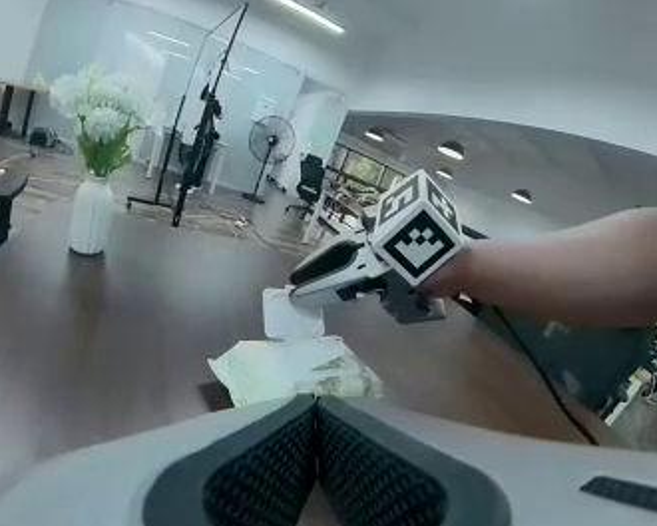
> Is the pack near (293, 373) in front of the spot at pixel (504, 397), as seen from the camera?
a. No
b. Yes
b
> Say the depth of the spot at pixel (212, 48).
a. 0.9m
b. 1.9m
c. 3.8m
d. 7.9m
c
> What's the straight distance from the spot at pixel (496, 84) over to the pack near (293, 373)?
a. 2.1m
b. 3.9m
b
> What depth does the camera see the spot at pixel (204, 22) at?
a. 6.9m
b. 3.6m
c. 13.4m
b
> depth of the spot at pixel (84, 62)
a. 3.1m
b. 14.3m
c. 5.2m
d. 8.6m
a
